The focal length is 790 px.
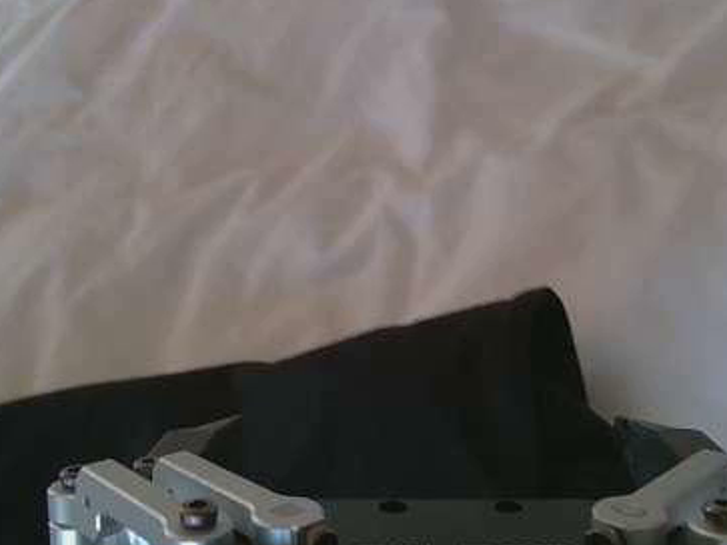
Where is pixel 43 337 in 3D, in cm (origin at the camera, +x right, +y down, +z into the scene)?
(-16.5, 3.3, 41.1)

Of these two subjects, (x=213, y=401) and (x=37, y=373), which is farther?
(x=37, y=373)

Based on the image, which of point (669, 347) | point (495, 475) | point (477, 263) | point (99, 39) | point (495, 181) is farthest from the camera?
point (99, 39)

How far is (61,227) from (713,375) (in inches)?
14.70

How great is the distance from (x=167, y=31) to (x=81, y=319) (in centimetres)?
29.2

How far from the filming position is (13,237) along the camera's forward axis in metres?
0.49

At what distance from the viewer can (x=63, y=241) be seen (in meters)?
0.46

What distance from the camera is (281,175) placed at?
448mm

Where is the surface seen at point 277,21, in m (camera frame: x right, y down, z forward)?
(-0.062, -0.181, 0.564)

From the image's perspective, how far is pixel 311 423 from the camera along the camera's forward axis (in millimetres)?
287

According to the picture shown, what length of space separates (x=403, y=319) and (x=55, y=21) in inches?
20.78

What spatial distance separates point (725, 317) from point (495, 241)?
10.3 centimetres

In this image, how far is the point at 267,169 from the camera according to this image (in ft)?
1.50

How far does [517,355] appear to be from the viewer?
0.878 ft

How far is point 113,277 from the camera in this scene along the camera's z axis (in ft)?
1.40

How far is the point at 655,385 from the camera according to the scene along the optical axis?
0.885ft

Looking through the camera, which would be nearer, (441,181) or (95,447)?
(95,447)

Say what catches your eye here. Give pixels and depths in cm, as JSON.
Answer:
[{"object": "black fabric", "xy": [403, 377], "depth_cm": 28.0}]
